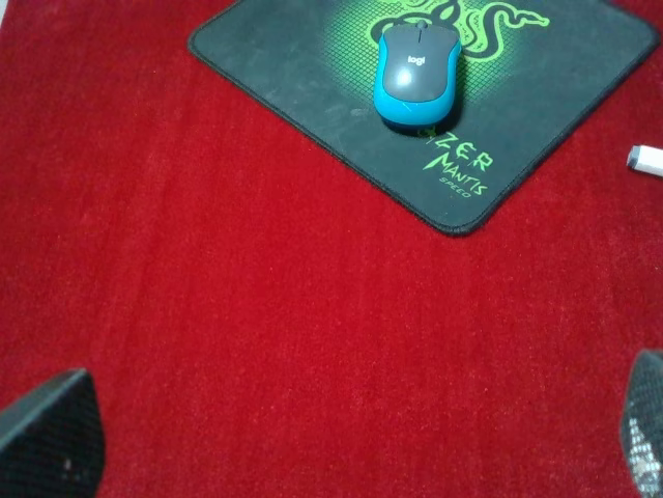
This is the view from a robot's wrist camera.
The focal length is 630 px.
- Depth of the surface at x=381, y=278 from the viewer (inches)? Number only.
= 15.1
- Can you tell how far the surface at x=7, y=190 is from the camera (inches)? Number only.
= 16.8
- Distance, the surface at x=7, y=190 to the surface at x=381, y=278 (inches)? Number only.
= 10.2
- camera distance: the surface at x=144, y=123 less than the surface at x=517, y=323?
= no
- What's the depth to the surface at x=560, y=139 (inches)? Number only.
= 17.0
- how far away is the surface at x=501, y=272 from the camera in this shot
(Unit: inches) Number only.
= 15.1
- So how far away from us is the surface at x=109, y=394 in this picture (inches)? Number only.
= 13.9
